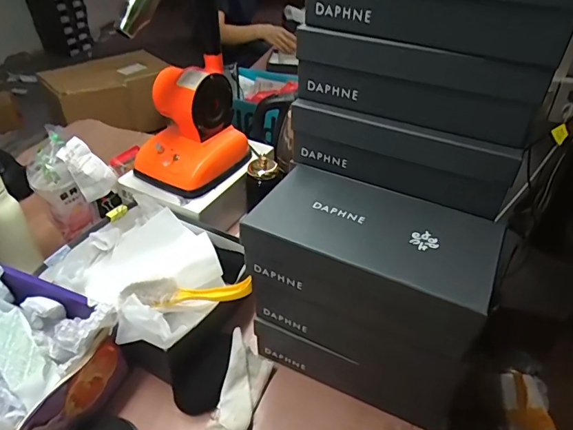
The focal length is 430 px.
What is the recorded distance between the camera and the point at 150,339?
60.2cm

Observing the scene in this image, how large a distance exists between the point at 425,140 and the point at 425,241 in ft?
0.42

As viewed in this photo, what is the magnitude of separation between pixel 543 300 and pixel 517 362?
0.25m

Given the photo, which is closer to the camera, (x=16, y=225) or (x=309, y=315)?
(x=309, y=315)

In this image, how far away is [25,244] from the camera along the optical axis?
30.80 inches

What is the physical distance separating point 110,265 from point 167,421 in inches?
12.23

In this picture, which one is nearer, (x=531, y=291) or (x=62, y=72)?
(x=531, y=291)

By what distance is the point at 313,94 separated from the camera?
1.927ft

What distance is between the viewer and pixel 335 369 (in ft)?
2.10

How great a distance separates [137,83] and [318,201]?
1346 mm

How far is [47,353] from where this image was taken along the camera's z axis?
23.21 inches

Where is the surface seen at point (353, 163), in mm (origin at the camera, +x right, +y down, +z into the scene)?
(94, -72, 602)

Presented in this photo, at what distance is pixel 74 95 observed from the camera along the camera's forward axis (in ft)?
5.10

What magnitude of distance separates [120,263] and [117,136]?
0.59 m

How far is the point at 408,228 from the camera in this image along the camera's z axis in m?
0.53

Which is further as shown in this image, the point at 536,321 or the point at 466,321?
the point at 536,321

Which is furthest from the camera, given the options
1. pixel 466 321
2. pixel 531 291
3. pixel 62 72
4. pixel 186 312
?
pixel 62 72

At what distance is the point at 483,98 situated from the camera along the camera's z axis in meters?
0.48

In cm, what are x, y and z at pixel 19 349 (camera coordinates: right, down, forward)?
(-34.1, 17.1, 55.0)

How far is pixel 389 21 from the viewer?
47.2cm

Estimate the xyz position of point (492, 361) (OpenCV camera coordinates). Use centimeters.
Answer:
(61.4, 43.6, 128.1)

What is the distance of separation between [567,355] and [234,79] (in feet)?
4.06

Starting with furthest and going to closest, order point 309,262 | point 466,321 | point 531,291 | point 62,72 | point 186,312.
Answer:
point 62,72
point 531,291
point 186,312
point 309,262
point 466,321
